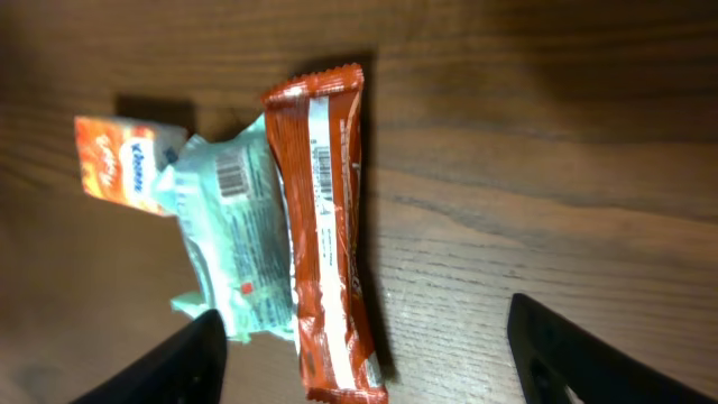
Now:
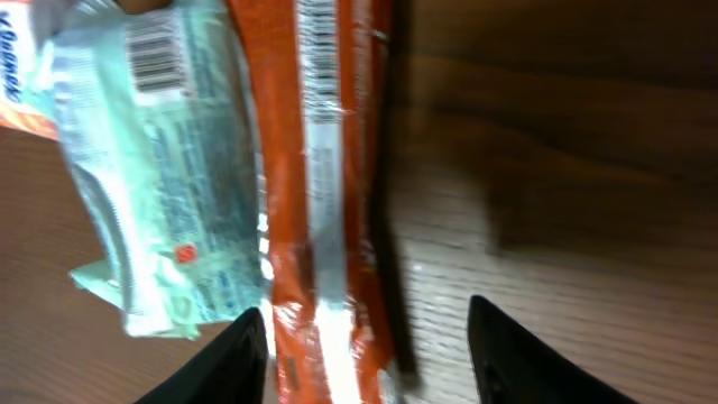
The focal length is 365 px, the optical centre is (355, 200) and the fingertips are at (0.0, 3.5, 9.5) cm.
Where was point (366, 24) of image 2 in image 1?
[348, 161]
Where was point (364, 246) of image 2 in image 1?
[354, 281]
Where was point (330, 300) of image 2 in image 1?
[332, 314]
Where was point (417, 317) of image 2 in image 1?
[390, 327]
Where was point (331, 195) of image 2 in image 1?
[331, 254]
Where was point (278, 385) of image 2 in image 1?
[302, 371]
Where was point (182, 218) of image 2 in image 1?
[245, 267]
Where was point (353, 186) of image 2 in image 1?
[344, 248]
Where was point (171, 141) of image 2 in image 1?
[240, 224]
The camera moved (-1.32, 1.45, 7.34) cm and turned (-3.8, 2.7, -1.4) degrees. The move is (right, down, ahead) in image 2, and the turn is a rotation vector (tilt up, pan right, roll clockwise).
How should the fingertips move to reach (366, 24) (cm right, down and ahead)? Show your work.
Match in image 1: (348, 161)
Lens distortion: small
With the camera's turn undone = (348, 161) rotated by (3.8, -2.7, 1.4) degrees = (332, 136)
Parallax in y = 136 - 24 = 112 px
Pixels from centre = 136 - 200 = -64 px
Depth = (focal length · move down - pixels from centre · move ahead) / parallax = (365 · 1.45 - (-64) · 7.34) / 112 = (529.25 - (-469.76)) / 112 = 999.01 / 112 = 8.9 cm
Right of the camera = (x - centre x) · depth / focal length = (366 - 355) · 8.9 / 365 = 0.3 cm
Down from the camera = (y - centre y) · depth / focal length = (24 - 200) · 8.9 / 365 = -4.3 cm
From the fingertips = (right, down, depth) - fingertips = (0.3, -4.3, 8.9) - (0.0, 3.5, 9.5) = (0.3, -7.8, -0.6) cm
Between the fingers? no
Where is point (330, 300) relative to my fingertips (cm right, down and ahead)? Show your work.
Match in image 1: (332, 314)
Lens distortion: small
With the camera's turn undone = (332, 314) rotated by (3.8, -2.7, 1.4) degrees = (313, 288)
Parallax in x = 313 - 330 = -17 px
Pixels from centre = 313 - 355 = -42 px
Depth = (focal length · move right - pixels from centre · move ahead) / parallax = (365 · (-1.32) - (-42) · 7.34) / (-17) = (-481.8 - (-308.28)) / (-17) = -173.52 / (-17) = 10.2 cm
Right of the camera = (x - centre x) · depth / focal length = (330 - 355) · 10.2 / 365 = -0.7 cm
Down from the camera = (y - centre y) · depth / focal length = (300 - 200) · 10.2 / 365 = 2.8 cm
From the fingertips = (right, down, depth) - fingertips = (-0.7, 2.8, 10.2) - (0.0, 3.5, 9.5) = (-0.7, -0.7, 0.7) cm
Between the fingers? maybe
